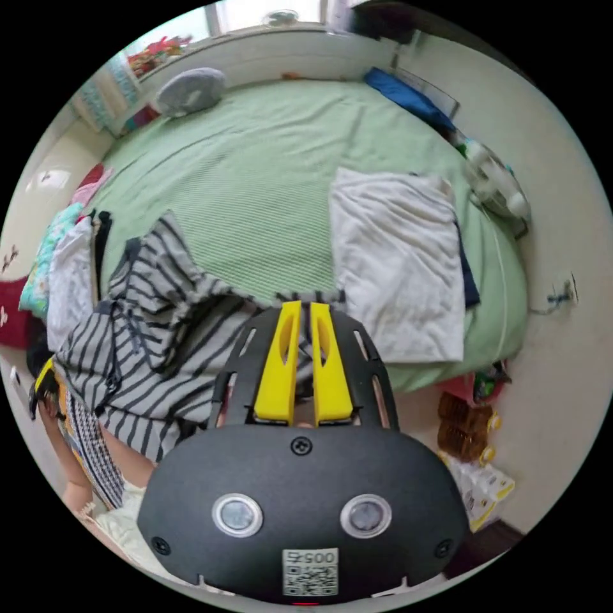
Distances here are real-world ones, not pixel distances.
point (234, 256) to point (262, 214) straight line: 90 mm
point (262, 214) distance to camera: 280 mm
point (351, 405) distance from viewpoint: 62 mm
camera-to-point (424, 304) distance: 242 mm
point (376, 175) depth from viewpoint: 255 mm
